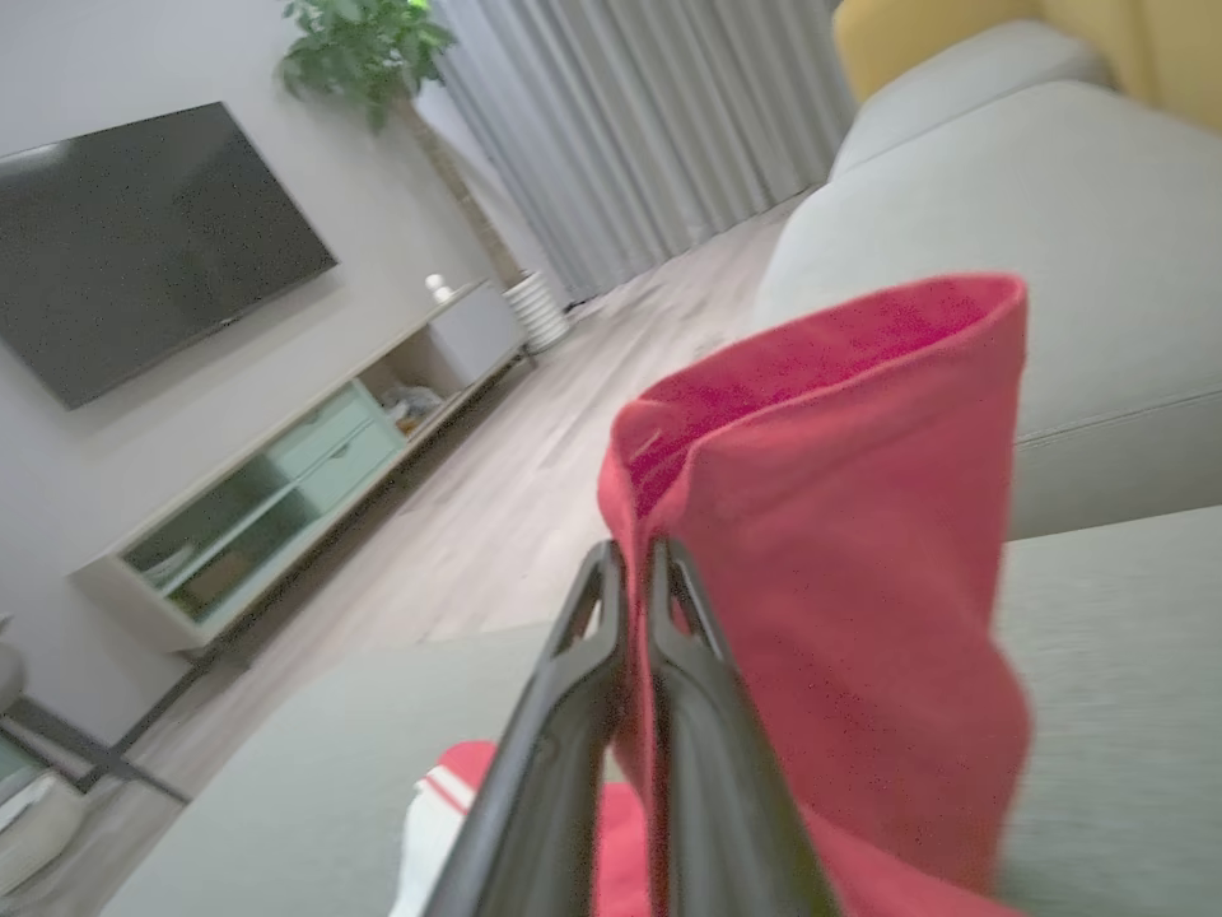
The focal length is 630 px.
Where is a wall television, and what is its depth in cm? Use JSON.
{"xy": [108, 241], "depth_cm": 194.6}
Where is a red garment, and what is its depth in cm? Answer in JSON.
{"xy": [834, 536], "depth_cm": 13.4}
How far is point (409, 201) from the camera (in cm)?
307.9
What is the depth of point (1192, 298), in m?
0.39
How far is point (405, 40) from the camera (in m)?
2.62
